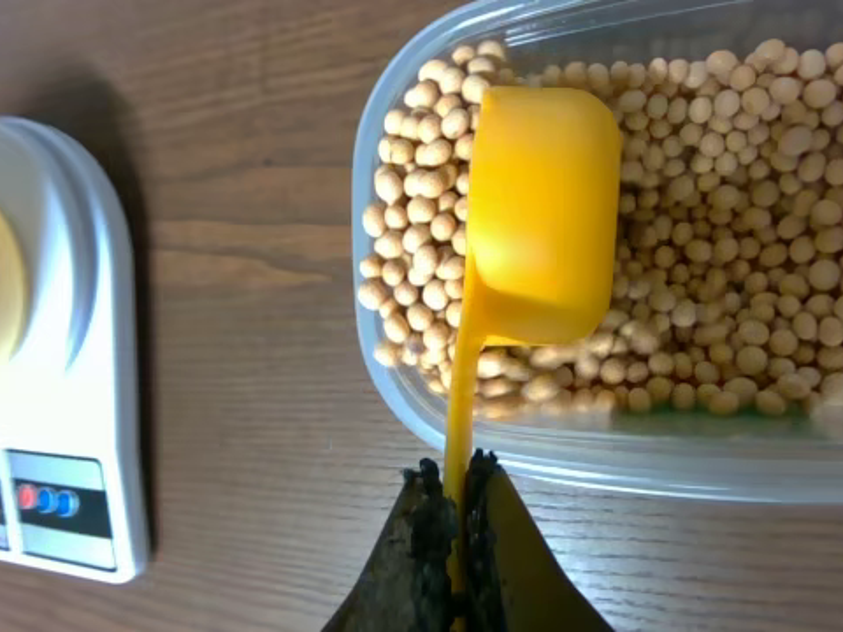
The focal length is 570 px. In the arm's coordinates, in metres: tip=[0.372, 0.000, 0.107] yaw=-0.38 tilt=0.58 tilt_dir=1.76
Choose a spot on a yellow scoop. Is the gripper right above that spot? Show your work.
Yellow scoop: at (543, 199)
Spot straight below the gripper: (502, 465)
Offset right in the picture ≈ 0.014 m
Offset up in the picture ≈ 0.059 m
Picture right, in the arm's axes = (cos(yaw), sin(yaw)) = (cos(-0.38), sin(-0.38)) = (0.929, -0.371)
Picture up, in the arm's axes = (-sin(yaw), cos(yaw)) = (0.371, 0.929)
Move = offset right · picture right + offset up · picture up = 0.014 · (0.929, -0.371) + 0.059 · (0.371, 0.929) = (0.035, 0.050) m
Target = tip + move = (0.372, 0.000) + (0.035, 0.050) = (0.407, 0.050) m
Length of the move = √(0.035² + 0.050²) = 0.061 m
Lined up (within 0.02 m)? 0.061 ≥ 0.02, so no
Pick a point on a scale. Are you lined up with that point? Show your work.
Scale: at (25, 448)
Spot straight below the gripper: (502, 465)
Offset right in the picture ≈ -0.246 m
Offset up in the picture ≈ -0.022 m (measured in the arm's xy plane; from this camera angle, the point appears above the landing spot)
Picture right, in the arm's axes = (cos(yaw), sin(yaw)) = (cos(-0.38), sin(-0.38)) = (0.929, -0.371)
Picture up, in the arm's axes = (-sin(yaw), cos(yaw)) = (0.371, 0.929)
Move = offset right · picture right + offset up · picture up = -0.246 · (0.929, -0.371) + (-0.022) · (0.371, 0.929) = (-0.237, 0.071) m
Target = tip + move = (0.372, 0.000) + (-0.237, 0.071) = (0.135, 0.071) m
Length of the move = √((-0.237)² + 0.071²) = 0.247 m
Lined up (within 0.02 m)? 0.247 ≥ 0.02, so no
